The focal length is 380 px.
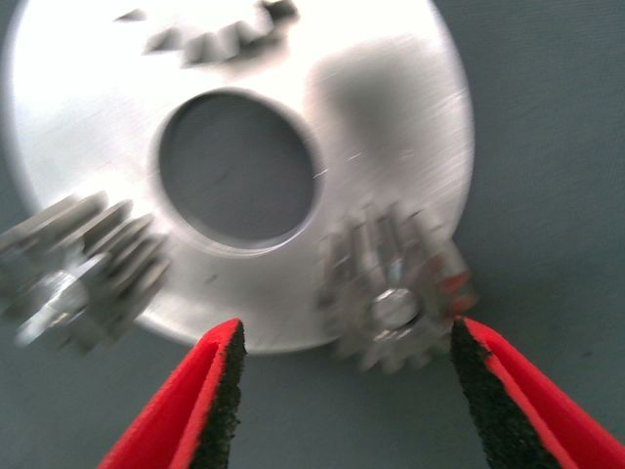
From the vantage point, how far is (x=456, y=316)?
0.117m

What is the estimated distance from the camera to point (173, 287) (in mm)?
133

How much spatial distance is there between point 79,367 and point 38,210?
0.078m

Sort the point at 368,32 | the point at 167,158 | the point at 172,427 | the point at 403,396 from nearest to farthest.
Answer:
the point at 172,427 → the point at 368,32 → the point at 167,158 → the point at 403,396

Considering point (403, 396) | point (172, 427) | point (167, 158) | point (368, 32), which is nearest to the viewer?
point (172, 427)

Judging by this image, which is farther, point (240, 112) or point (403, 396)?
point (403, 396)

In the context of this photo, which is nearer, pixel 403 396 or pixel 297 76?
pixel 297 76

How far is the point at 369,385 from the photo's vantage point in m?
0.156

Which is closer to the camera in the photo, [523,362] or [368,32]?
[523,362]

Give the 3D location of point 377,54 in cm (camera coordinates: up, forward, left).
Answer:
(4.9, 9.8, -1.6)

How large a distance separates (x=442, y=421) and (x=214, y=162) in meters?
0.142

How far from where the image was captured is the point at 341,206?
117mm

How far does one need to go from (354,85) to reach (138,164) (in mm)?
69

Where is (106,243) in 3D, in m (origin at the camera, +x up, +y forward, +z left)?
(-0.001, 0.106, 0.059)

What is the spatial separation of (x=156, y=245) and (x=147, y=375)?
72 millimetres

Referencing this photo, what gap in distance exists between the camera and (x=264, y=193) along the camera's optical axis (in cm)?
12.4

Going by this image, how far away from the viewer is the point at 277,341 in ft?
0.460

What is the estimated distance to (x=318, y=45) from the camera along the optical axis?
97 millimetres

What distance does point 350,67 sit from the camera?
0.325 ft

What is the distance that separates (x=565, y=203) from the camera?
0.120 metres

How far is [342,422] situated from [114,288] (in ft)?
0.377

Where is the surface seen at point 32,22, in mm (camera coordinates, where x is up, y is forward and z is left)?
(59, 100, 76)

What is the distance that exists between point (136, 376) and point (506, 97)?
6.90 inches
